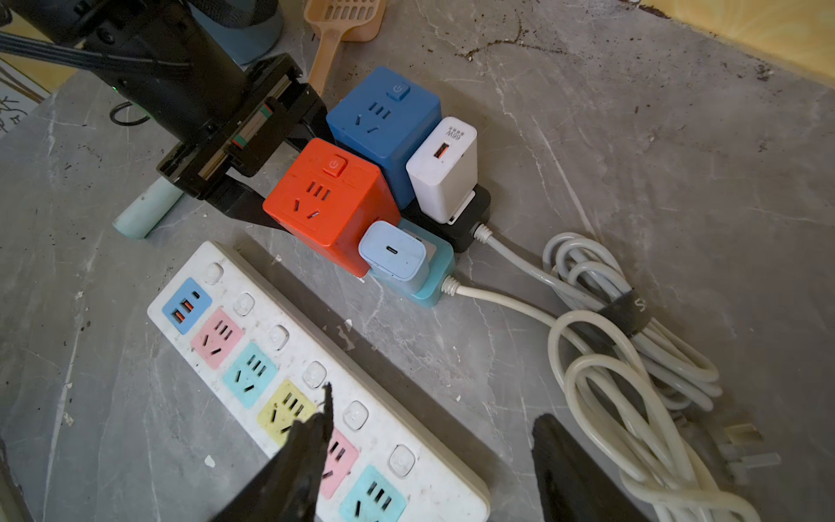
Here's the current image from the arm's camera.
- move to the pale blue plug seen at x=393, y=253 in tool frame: Left: 2.0 centimeters, up: 1.1 centimeters, forward: 10.2 centimeters.
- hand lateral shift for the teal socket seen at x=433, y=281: Right: 0.6 centimeters.
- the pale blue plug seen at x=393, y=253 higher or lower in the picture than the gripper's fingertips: Higher.
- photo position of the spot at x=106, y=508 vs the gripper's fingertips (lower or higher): Lower.
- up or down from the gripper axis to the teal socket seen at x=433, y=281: Down.
